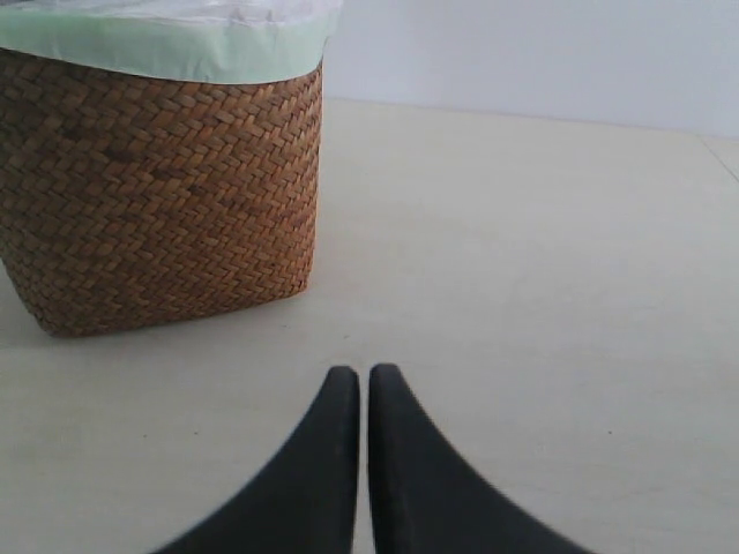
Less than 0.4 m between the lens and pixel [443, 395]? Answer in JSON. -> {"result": true}
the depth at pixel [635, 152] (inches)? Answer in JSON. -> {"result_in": 24.1}
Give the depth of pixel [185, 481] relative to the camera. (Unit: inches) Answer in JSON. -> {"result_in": 10.7}
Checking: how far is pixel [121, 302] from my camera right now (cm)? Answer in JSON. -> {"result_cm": 31.7}
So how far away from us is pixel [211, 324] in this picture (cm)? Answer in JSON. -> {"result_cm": 35.7}
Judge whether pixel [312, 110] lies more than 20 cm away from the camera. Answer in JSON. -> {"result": true}
